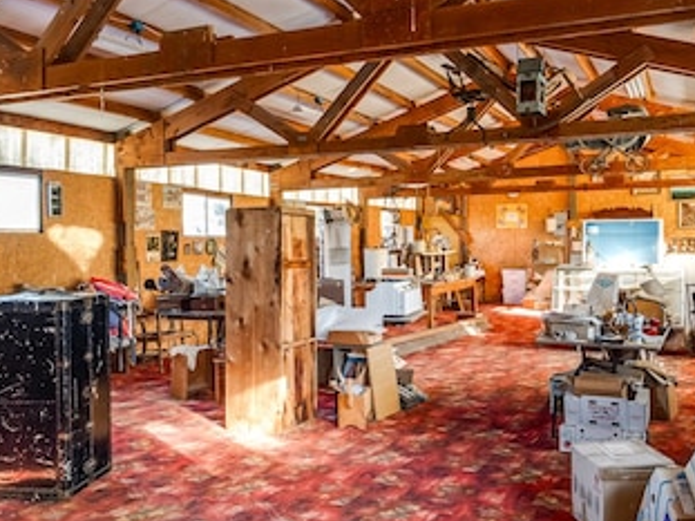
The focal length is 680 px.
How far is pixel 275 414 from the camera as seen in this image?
5696mm

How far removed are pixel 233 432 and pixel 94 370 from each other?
1580 mm

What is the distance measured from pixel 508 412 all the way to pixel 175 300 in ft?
12.5

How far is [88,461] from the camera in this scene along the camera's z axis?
442 centimetres

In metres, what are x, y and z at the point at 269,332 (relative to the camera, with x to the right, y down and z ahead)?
(-0.67, 0.60, 5.63)

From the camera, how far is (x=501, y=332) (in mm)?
12301

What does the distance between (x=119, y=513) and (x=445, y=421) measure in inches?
125

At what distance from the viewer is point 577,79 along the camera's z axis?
1041 centimetres

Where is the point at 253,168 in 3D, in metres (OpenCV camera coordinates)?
(-1.71, -1.64, 12.03)

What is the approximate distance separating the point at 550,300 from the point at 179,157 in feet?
28.2

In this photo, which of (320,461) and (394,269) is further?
(394,269)

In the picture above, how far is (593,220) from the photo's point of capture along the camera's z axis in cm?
1640

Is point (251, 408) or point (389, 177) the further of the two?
point (389, 177)

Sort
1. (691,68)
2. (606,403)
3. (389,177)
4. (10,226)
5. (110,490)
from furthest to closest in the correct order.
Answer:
(389,177), (10,226), (691,68), (606,403), (110,490)

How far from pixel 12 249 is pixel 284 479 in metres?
4.80

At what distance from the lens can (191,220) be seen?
1052cm

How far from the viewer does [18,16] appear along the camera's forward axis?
5.59m

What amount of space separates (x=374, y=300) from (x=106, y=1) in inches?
338

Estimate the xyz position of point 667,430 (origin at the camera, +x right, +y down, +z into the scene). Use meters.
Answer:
(2.71, 1.45, 5.95)

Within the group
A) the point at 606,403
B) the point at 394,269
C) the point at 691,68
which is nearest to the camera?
the point at 606,403

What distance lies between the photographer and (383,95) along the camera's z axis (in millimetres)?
10175

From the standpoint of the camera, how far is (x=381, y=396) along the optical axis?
633 centimetres

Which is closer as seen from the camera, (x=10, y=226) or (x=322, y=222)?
(x=10, y=226)
